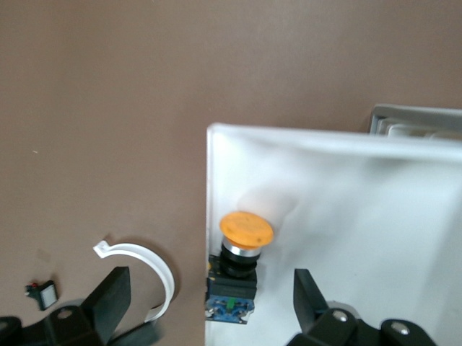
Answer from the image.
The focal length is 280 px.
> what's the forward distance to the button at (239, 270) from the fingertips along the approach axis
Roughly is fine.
Estimated 0.04 meters.
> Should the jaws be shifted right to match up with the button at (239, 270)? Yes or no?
Yes
